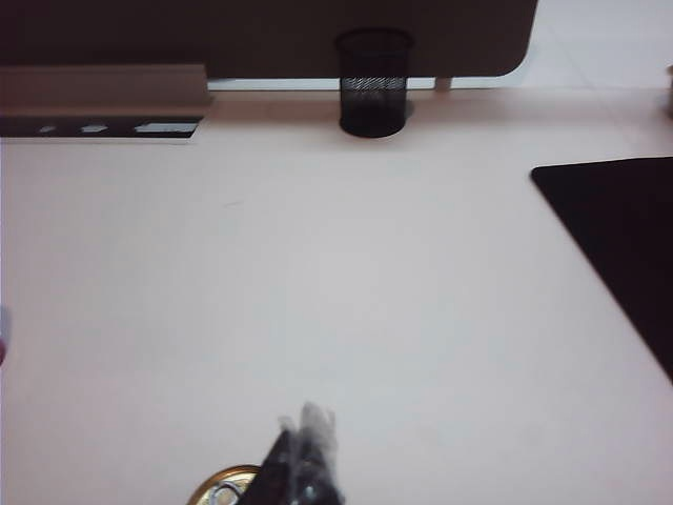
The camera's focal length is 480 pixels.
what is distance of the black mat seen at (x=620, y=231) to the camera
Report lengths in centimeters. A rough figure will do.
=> approx. 43 centimeters
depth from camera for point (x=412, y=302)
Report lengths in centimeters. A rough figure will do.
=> approx. 38 centimeters
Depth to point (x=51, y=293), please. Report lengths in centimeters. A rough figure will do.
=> approx. 40 centimeters
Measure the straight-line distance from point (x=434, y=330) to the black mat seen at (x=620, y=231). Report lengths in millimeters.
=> approx. 210 millimeters
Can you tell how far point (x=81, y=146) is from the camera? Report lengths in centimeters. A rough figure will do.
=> approx. 59 centimeters
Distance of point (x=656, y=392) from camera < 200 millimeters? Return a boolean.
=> false
